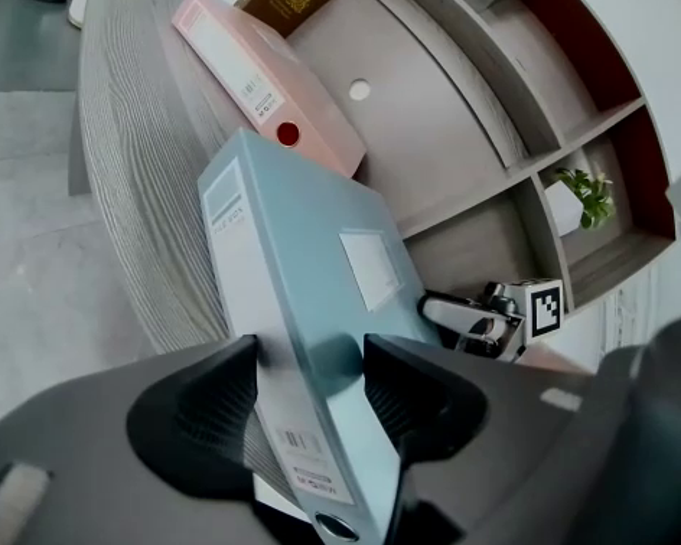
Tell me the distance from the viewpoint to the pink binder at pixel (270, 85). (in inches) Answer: 6.6
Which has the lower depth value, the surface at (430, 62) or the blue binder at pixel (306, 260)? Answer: blue binder at pixel (306, 260)
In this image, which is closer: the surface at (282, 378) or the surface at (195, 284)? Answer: surface at (282, 378)
